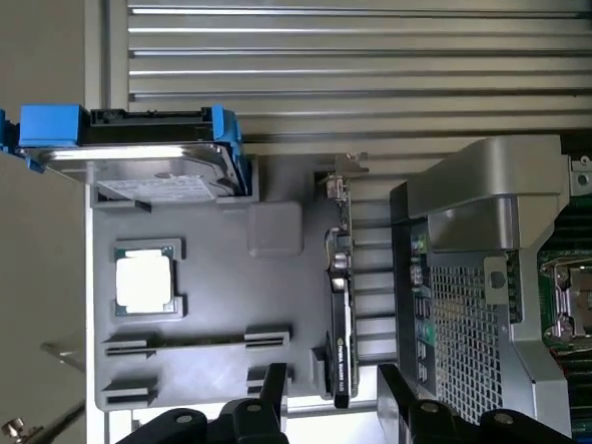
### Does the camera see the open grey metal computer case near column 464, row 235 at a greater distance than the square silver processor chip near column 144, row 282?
nope

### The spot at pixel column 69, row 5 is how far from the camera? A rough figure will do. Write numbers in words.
one hundred nineteen centimetres

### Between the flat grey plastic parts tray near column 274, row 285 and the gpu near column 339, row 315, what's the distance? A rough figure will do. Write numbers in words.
nine centimetres

